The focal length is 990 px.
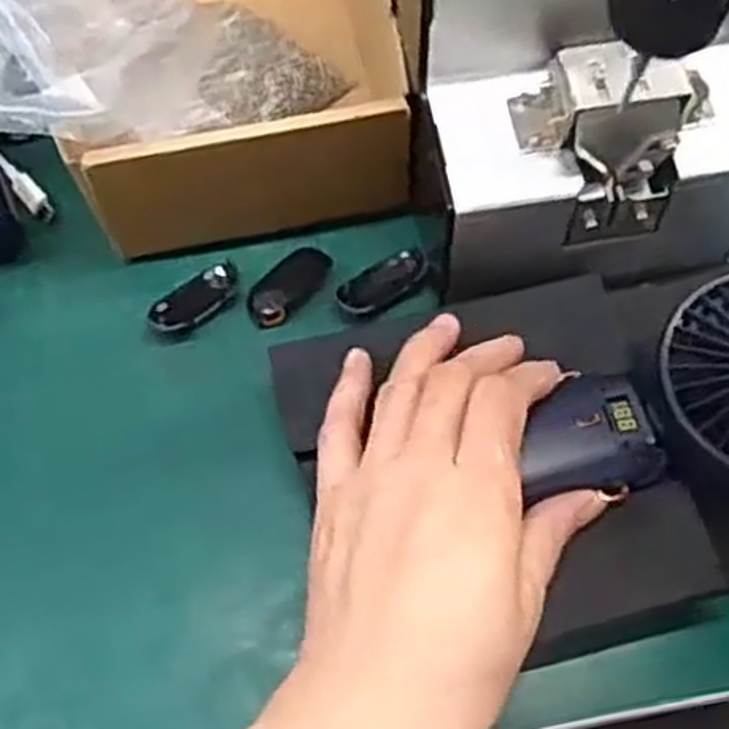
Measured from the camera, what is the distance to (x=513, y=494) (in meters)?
0.310

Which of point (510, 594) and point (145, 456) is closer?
point (510, 594)

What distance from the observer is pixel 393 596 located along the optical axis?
0.298 metres

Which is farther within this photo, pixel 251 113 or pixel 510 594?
pixel 251 113

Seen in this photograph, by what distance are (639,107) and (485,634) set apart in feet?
0.631

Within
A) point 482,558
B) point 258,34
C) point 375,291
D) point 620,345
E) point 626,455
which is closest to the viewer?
point 482,558

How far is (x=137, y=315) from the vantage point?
430mm

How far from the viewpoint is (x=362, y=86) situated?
0.485 m

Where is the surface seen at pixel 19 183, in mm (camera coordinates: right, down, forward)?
(-155, -81, 455)

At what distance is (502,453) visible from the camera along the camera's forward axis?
31.5 centimetres

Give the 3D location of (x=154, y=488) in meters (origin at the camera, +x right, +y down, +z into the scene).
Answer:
(-0.084, 0.050, 0.398)

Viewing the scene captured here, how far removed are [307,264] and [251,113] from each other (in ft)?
0.250

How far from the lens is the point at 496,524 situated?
0.302m

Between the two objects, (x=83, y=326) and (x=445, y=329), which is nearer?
(x=445, y=329)

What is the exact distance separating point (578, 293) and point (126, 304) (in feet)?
0.629

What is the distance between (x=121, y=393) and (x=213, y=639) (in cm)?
11.0

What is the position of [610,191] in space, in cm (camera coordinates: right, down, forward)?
(9.0, -6.3, 36.3)

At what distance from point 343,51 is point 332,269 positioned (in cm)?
12.7

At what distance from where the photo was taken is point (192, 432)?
1.329ft

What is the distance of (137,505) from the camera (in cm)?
39.6

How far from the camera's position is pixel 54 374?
42.2cm

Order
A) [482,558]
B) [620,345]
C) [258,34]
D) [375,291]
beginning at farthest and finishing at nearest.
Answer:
[258,34], [375,291], [620,345], [482,558]

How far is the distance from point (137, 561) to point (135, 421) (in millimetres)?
58
